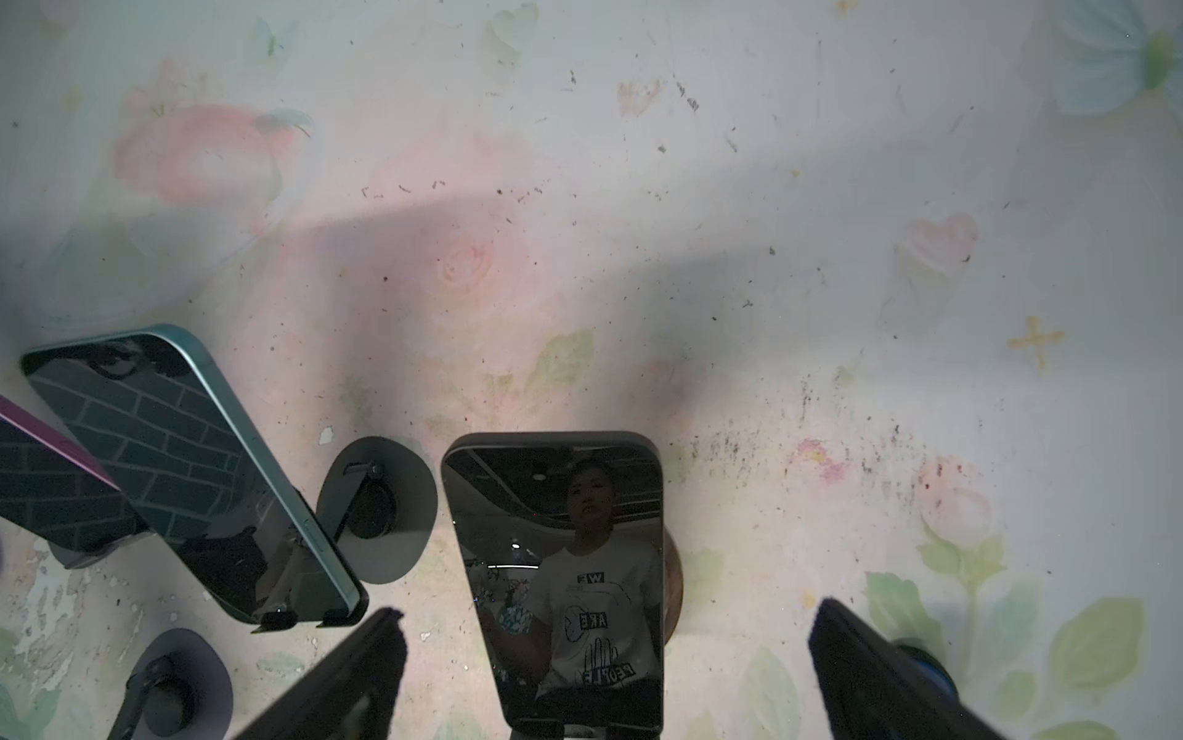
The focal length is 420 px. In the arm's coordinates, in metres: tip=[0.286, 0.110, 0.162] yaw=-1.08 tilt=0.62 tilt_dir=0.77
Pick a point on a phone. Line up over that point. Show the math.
Phone: at (137, 389)
Going straight down, the gripper lands at: (624, 568)
Error right in the image ≈ -0.179 m
Error up in the image ≈ 0.059 m
Image right, in the arm's axes = (cos(yaw), sin(yaw)) = (cos(-1.08), sin(-1.08)) = (0.471, -0.882)
Image up, in the arm's axes = (-sin(yaw), cos(yaw)) = (0.882, 0.471)
Move = error right × image right + error up × image up = -0.179 × (0.471, -0.882) + 0.059 × (0.882, 0.471) = (-0.032, 0.186) m
Target = tip + move = (0.286, 0.110) + (-0.032, 0.186) = (0.254, 0.296) m
Distance to move = √((-0.032)² + 0.186²) = 0.189 m
Lined up before moving (within 0.02 m)? 0.189 ≥ 0.02, so no
